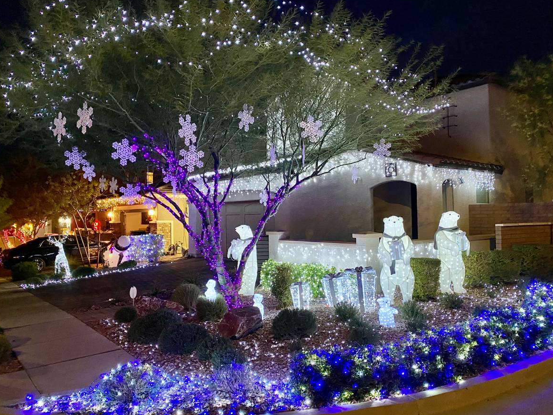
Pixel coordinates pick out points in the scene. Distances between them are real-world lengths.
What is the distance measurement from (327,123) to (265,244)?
5.54 m

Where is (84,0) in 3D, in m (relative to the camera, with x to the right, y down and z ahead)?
(-3.56, -3.83, 7.90)

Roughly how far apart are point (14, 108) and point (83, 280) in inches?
305

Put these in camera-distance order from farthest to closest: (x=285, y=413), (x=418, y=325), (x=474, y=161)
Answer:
(x=474, y=161), (x=418, y=325), (x=285, y=413)

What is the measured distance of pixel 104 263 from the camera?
18338mm

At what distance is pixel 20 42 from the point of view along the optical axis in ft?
25.6

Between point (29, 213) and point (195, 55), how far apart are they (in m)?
17.8

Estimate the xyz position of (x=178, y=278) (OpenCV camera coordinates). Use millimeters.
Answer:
(-3196, 2324, 13879)

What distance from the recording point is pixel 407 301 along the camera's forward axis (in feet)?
24.8

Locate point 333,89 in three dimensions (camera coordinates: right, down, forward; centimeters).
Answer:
(114, -233, 842)

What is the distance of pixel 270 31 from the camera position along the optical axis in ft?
26.2

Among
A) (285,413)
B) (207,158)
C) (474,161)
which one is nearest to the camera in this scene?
(285,413)

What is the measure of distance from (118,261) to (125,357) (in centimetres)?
1220

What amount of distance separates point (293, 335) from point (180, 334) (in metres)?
1.68

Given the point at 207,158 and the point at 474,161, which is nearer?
the point at 207,158

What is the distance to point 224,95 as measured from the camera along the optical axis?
23.6 feet

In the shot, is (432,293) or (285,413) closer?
(285,413)

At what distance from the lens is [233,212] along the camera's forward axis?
18010mm

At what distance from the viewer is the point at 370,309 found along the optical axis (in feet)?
26.9

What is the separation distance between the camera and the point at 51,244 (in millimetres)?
19194

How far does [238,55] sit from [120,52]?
6.61ft

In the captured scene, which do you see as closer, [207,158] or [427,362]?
[427,362]

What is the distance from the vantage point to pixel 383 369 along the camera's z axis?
4543 mm
